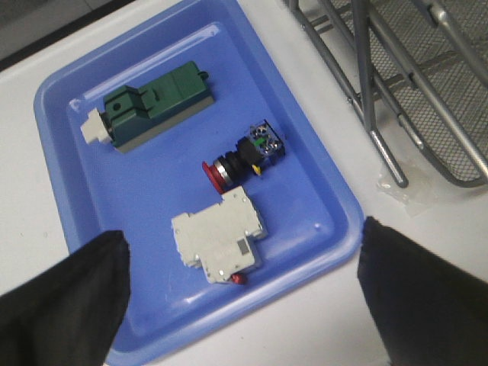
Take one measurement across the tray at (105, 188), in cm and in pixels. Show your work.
Actual size ≈ 26.1 cm
Edge pixels: (66, 236), (301, 111)
Size in the image = √((301 - 66)² + (236 - 111)²) = 266 px
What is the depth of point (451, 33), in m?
0.180
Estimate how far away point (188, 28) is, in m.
0.441
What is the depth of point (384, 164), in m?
0.341
